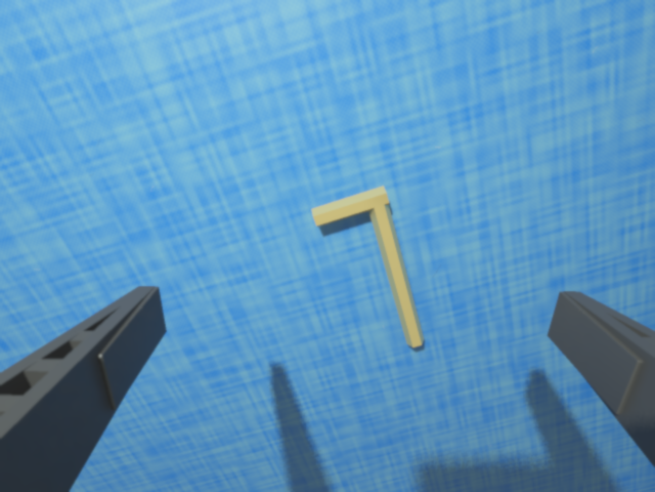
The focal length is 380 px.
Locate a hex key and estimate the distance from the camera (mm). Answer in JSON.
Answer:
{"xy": [387, 250], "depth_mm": 172}

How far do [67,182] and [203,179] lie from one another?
5.7 centimetres

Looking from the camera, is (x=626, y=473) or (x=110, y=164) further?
(x=626, y=473)

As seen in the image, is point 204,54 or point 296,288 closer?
point 204,54

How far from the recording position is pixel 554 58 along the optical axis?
151mm

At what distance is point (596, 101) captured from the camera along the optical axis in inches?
6.25

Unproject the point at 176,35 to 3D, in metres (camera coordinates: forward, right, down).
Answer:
(0.142, -0.056, -0.078)

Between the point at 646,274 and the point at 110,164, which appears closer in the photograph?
the point at 110,164

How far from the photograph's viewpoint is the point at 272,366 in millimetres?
204

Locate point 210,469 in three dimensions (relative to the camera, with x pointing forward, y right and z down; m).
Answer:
(0.233, -0.071, 0.136)

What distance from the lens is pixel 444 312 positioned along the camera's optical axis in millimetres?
196

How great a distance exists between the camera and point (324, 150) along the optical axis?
161 millimetres

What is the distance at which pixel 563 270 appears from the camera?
7.46 inches

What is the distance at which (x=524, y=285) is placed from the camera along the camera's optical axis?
19.2 centimetres

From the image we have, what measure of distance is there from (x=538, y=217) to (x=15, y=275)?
0.798 feet

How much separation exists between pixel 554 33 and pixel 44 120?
0.202 m

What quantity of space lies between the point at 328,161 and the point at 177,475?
20.9 centimetres

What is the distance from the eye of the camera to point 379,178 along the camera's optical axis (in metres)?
0.167
